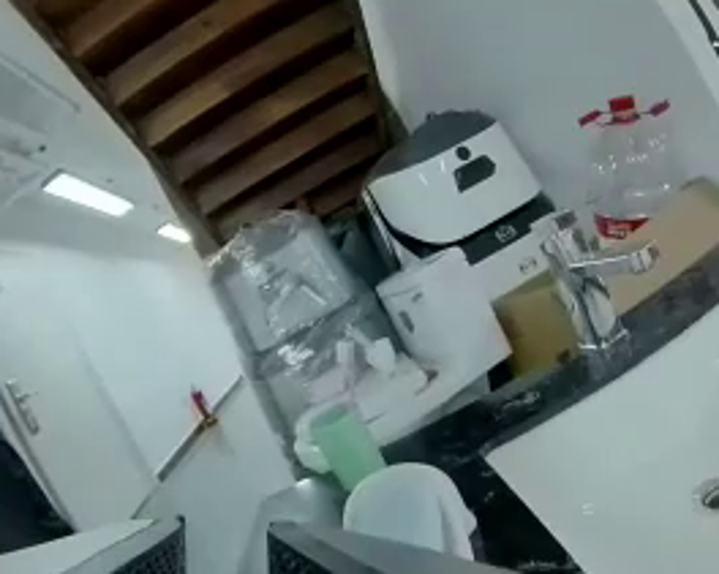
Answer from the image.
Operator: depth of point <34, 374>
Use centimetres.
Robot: 185.9 centimetres
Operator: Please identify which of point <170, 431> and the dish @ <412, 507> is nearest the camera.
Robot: The dish @ <412, 507>
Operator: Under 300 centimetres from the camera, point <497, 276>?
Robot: Yes
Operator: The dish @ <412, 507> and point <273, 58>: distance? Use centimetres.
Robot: 201.1 centimetres
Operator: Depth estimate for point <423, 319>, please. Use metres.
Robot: 1.171 metres
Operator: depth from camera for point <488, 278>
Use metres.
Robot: 1.400 metres
